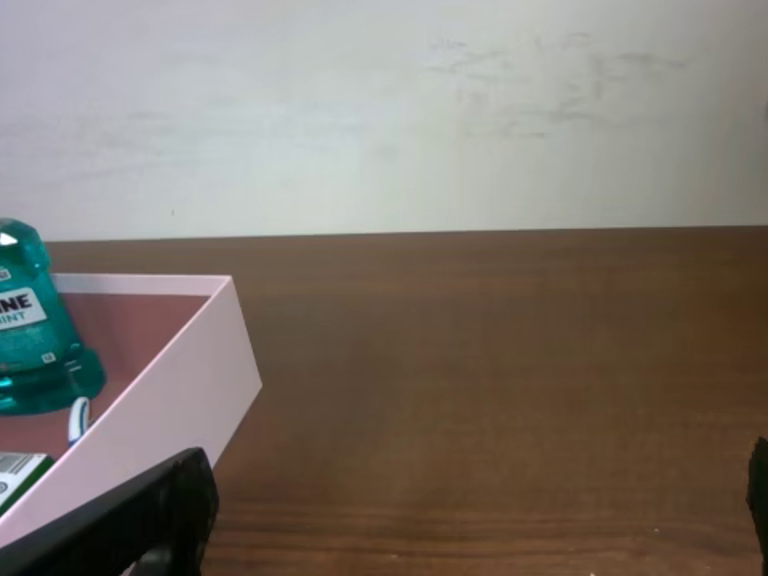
(1) Does reaching the box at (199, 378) mean moving the hand left or right?
Solution: Left.
(2) Please find the distance between the teal bottle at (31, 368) and the gripper's fingertips. Use mm.
Solution: 384 mm.
